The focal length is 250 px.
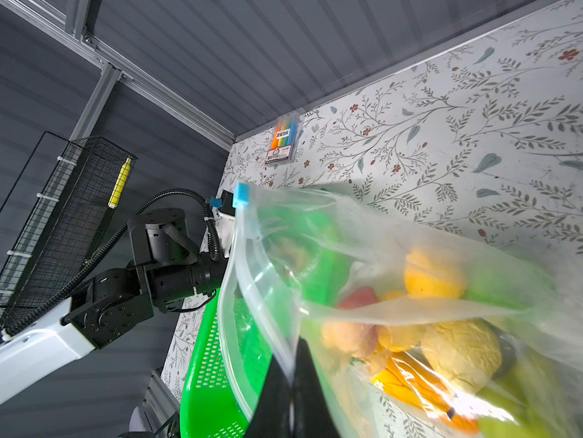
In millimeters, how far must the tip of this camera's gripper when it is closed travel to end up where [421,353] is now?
183

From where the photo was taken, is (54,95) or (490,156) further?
(54,95)

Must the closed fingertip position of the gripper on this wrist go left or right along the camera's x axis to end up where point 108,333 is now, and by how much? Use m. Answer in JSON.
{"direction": "left", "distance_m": 0.227}

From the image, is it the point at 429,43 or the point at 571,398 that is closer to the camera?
the point at 571,398

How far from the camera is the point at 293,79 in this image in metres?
0.594

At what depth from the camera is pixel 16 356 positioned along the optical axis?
0.272 meters

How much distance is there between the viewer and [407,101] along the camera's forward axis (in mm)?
421

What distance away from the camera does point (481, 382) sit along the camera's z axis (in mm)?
197

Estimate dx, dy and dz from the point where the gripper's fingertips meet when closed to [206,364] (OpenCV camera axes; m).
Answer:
(-0.152, 0.195, 0.351)

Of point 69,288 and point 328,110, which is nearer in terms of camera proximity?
point 69,288

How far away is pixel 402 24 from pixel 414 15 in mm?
21

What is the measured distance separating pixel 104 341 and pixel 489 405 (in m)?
0.405

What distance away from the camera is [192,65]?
62.8cm

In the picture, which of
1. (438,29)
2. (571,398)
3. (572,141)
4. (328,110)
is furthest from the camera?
(328,110)

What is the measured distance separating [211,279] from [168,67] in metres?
0.590

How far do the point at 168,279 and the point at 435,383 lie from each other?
1.065ft

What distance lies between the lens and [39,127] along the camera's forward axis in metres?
0.565

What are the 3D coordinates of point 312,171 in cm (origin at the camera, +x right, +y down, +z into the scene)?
(4.6, -9.8, 53.4)

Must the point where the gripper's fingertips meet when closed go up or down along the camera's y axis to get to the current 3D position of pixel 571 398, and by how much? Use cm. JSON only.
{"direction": "down", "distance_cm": 8.9}

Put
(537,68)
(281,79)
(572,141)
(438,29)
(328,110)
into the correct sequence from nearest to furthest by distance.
(572,141) < (537,68) < (438,29) < (328,110) < (281,79)

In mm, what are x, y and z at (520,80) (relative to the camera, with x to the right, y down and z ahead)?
(297, -168, 313)

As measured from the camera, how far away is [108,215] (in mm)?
544

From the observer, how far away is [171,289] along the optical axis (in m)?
0.344

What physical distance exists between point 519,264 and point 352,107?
0.383m

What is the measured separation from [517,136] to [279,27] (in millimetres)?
439

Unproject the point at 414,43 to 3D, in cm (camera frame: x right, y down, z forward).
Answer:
(22.9, -30.4, 44.6)

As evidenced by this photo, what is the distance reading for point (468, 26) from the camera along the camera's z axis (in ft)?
1.298
